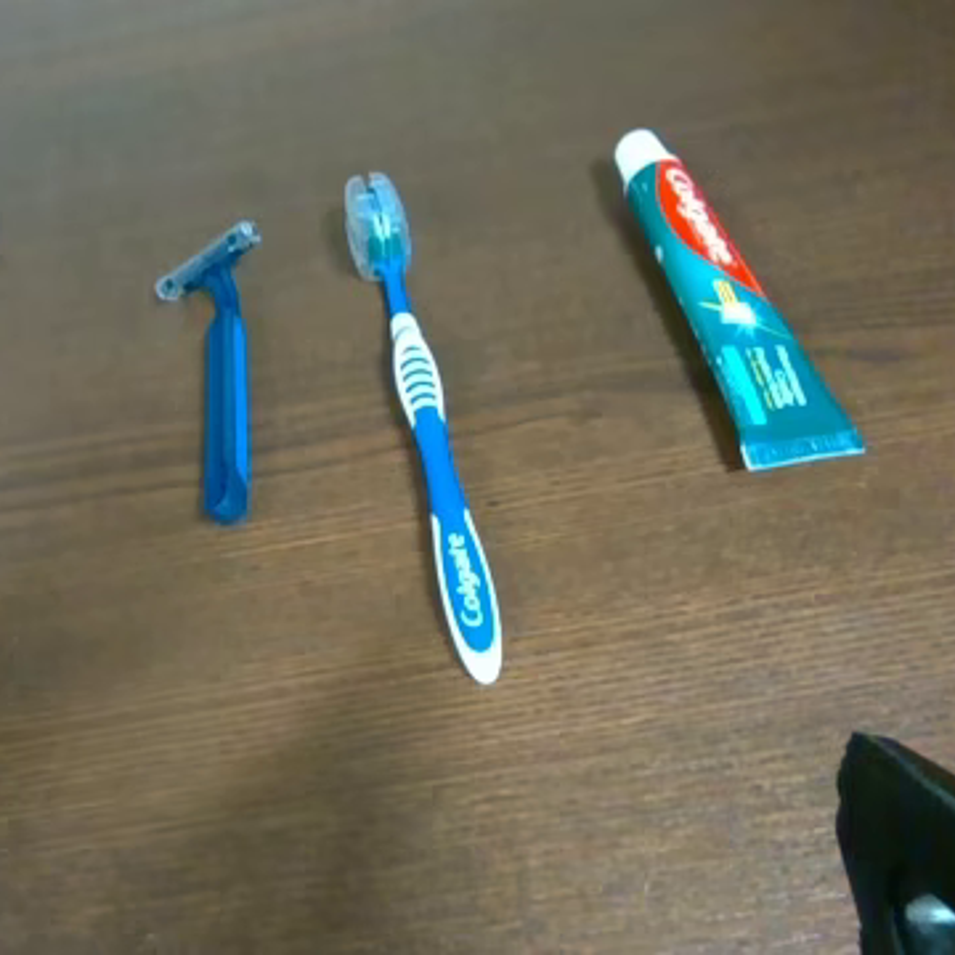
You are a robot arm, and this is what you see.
If the handle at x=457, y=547 drifted to the left in the image and the toothpaste tube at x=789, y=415 didn't move, would the two get closer horizontally?

no

Moving the toothpaste tube which way, right or left, would make it less off-centre in the picture?

left

